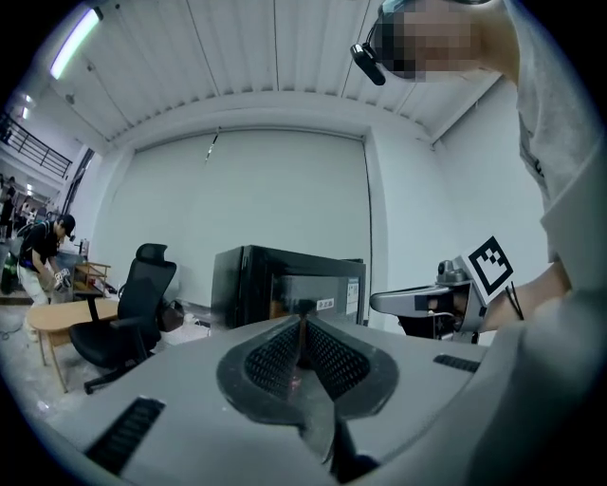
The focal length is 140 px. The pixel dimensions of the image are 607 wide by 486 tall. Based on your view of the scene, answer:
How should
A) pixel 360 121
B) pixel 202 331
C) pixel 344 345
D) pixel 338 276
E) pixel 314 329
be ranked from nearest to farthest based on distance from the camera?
pixel 344 345, pixel 314 329, pixel 338 276, pixel 202 331, pixel 360 121

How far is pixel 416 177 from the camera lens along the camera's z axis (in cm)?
116.1

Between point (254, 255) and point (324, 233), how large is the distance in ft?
3.456

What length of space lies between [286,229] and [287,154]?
0.810 meters

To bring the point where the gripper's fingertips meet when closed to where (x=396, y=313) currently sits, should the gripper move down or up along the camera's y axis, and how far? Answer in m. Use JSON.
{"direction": "down", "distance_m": 0.042}

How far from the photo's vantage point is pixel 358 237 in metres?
1.236

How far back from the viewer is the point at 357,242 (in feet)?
4.033

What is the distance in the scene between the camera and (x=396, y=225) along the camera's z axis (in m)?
1.047

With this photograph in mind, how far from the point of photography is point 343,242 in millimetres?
1222

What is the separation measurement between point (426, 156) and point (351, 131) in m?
0.966

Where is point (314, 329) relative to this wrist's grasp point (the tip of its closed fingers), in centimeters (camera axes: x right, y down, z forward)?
(0.0, 1.0, -1.5)

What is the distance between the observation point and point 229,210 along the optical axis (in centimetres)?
120.8

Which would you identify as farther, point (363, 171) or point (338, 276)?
point (363, 171)

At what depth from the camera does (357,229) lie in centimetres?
124.7

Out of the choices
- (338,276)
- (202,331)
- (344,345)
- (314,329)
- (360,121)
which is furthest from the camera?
(360,121)

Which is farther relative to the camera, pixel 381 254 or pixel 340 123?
pixel 340 123

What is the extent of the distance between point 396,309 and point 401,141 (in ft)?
6.355

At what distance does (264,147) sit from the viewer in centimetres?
133.6

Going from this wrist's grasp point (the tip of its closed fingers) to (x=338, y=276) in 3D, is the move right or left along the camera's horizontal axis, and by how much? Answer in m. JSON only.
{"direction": "right", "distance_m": 0.079}

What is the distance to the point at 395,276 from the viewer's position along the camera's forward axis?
3.200 ft

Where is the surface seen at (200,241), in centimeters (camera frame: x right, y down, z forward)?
(-93.7, -1.5, 114.7)

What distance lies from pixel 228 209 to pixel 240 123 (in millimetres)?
1111

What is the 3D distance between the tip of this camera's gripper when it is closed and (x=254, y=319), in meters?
0.137

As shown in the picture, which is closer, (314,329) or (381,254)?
(314,329)

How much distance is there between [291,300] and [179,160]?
2.110 meters

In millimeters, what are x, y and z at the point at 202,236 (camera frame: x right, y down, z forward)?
(-921, -59, 1154)

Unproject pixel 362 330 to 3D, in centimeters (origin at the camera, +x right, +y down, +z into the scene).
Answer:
(3.7, 5.4, 7.6)
